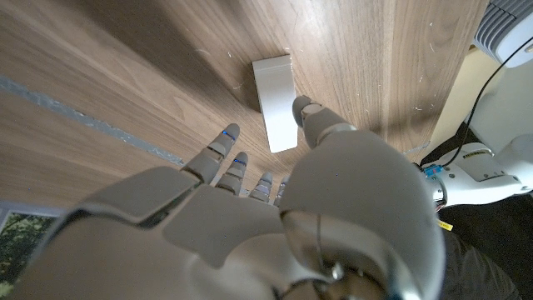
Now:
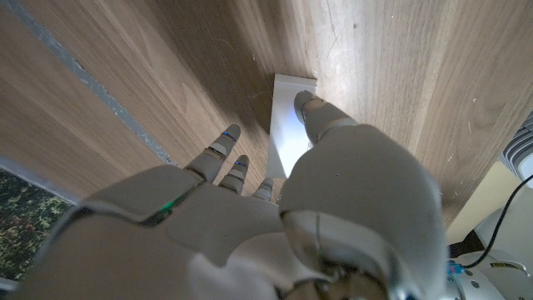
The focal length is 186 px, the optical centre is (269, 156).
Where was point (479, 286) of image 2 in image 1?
[454, 176]
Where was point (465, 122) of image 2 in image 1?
[427, 45]
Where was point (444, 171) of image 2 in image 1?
[418, 90]
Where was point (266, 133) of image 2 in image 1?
[258, 112]
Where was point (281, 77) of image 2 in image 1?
[258, 64]
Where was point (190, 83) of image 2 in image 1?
[180, 95]
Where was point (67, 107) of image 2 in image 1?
[82, 149]
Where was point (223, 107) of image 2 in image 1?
[215, 104]
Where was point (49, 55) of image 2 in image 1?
[52, 114]
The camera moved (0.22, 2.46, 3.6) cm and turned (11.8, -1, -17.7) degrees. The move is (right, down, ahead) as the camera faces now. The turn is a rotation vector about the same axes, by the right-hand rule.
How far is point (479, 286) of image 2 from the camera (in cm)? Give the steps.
Match in image 1: (454, 176)
Lens distortion: small, but non-square pixels can throw off triangulation
Depth ≈ 24.0 cm
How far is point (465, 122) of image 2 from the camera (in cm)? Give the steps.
Match in image 1: (427, 45)
Lens distortion: small, but non-square pixels can throw off triangulation
Depth ≈ 22.6 cm
